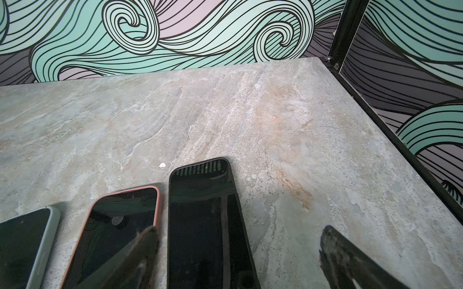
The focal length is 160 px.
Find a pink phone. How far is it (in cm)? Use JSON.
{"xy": [126, 211], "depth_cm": 17.0}
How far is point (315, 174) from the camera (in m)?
0.20
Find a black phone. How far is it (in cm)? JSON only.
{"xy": [209, 255], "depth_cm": 14.2}
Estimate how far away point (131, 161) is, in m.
0.23
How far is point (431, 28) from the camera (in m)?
0.23
